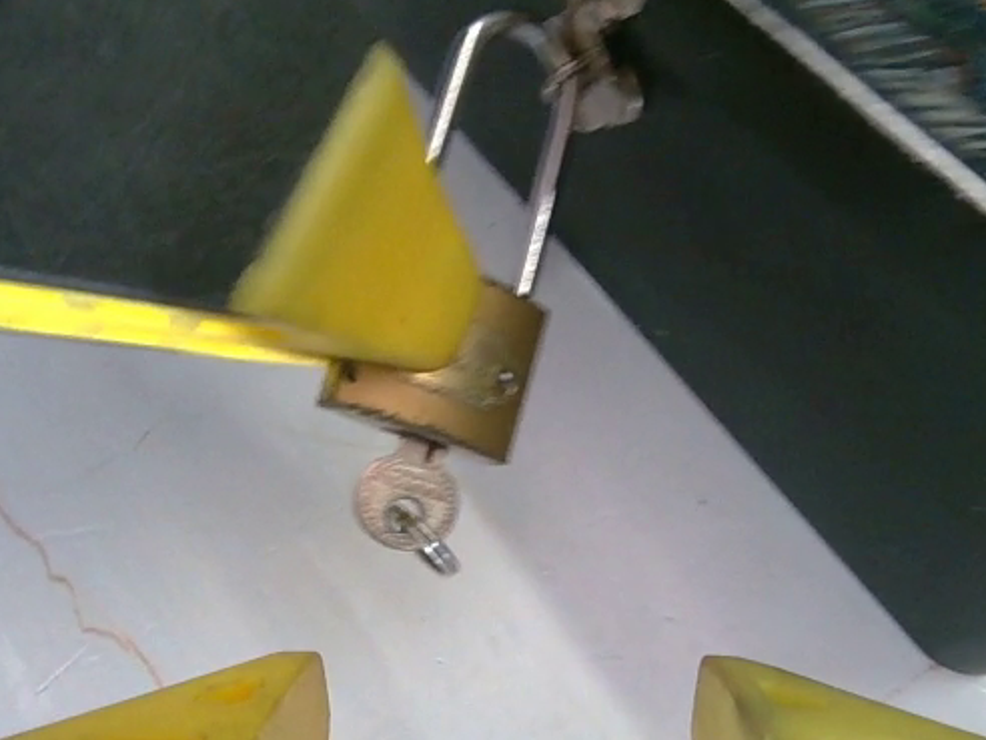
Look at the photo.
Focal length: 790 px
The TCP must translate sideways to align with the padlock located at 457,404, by 0.8 centimeters left.
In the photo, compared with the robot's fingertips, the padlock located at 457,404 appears higher.
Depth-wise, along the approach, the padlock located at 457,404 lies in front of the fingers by 3.5 centimeters.
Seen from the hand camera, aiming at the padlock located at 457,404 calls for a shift up.
